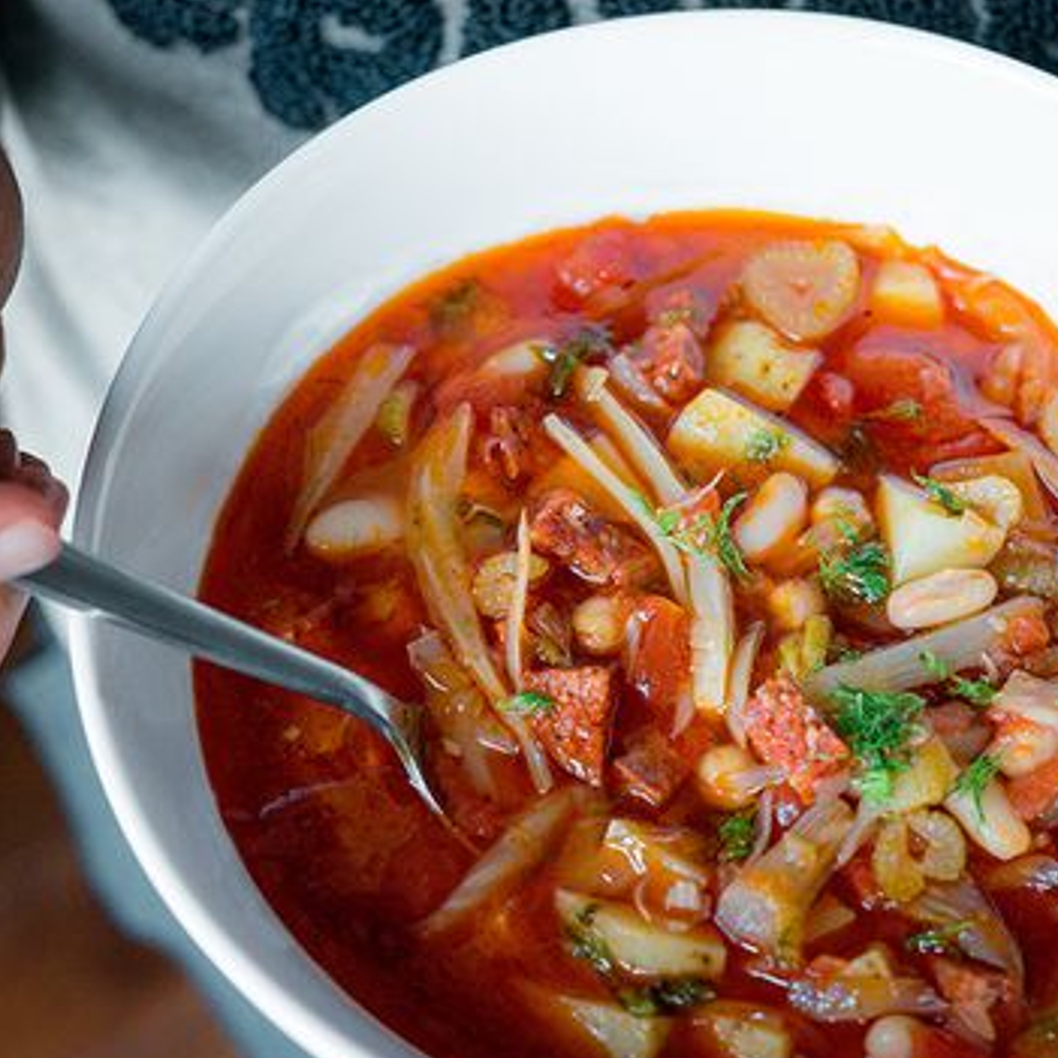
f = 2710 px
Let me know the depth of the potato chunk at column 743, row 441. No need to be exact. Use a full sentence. The potato chunk at column 743, row 441 lies at roughly 42 centimetres from the camera.
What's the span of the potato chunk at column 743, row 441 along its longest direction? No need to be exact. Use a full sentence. In the real world, the longest dimension of the potato chunk at column 743, row 441 is about 3 centimetres.
